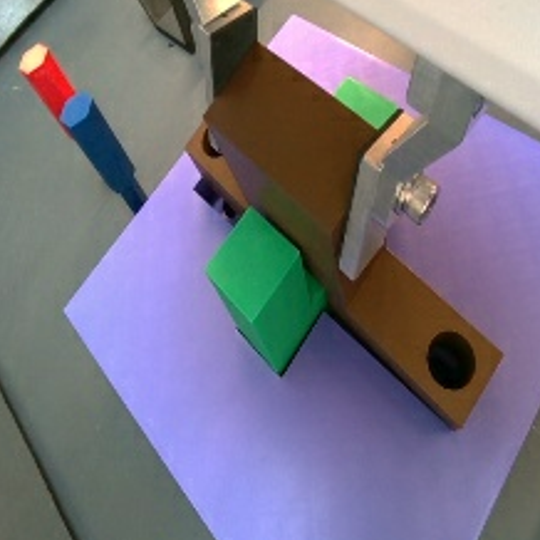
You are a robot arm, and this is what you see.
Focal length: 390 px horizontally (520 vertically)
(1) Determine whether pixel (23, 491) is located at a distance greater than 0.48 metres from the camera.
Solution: nope
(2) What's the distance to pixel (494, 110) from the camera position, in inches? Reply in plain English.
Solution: Pixel (494, 110) has a depth from the camera of 11.4 inches.
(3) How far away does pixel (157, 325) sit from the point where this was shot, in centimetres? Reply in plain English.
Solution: In this image, the depth of pixel (157, 325) is roughly 22.5 centimetres.
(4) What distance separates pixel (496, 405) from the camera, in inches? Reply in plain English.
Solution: The range from the camera to pixel (496, 405) is 6.9 inches.
